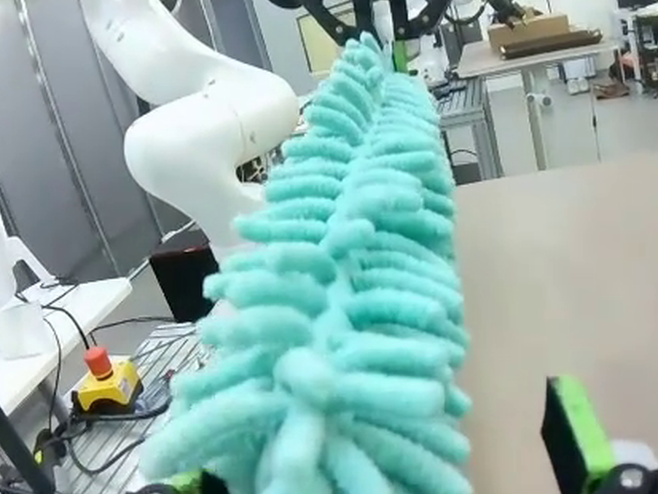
How much farther away does the spot at pixel 316,54 sit than the spot at pixel 141,34?
(a) 2.406 m
(b) 0.641 m
(c) 1.241 m
(d) 0.331 m
a
From the camera, how far is the spot at pixel 27,322?
(a) 0.843 m
(b) 0.408 m
(c) 0.198 m
(d) 0.096 m
a
How far does the spot at pixel 534,85 lie from the point of view of this shot?
(a) 1.239 m
(b) 3.005 m
(c) 1.930 m
c
Quick one: how much further out is the spot at pixel 50,125 than the spot at pixel 276,104?
(a) 4.707 m
(b) 7.533 m
(c) 2.942 m
(d) 1.838 m
c
